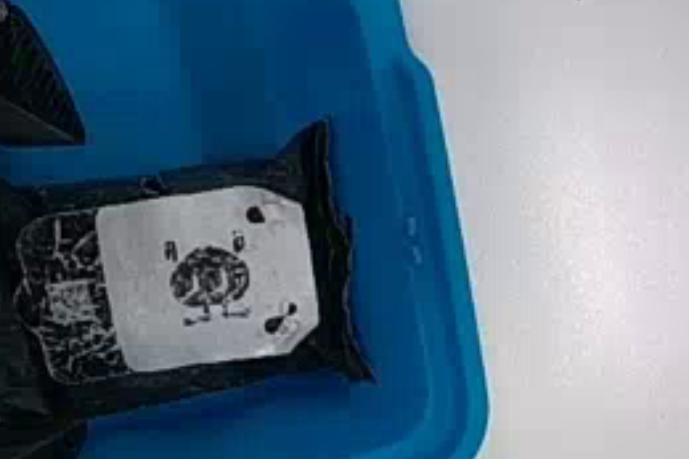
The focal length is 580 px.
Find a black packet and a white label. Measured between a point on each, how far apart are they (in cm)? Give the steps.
Black packet: at (54, 221), depth: about 18.0 cm
White label: at (208, 250), depth: about 18.3 cm
Difference in the image plane: about 4.9 cm
Depth difference = 18.3 - 18.0 = 0.3 cm
Straight-line distance = sqrt(difference in the image plane^2 + depth difference^2) = sqrt(4.9^2 + 0.3^2) = 4.9 cm
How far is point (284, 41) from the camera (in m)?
0.21
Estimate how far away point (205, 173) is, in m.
0.19
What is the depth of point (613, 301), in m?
0.25
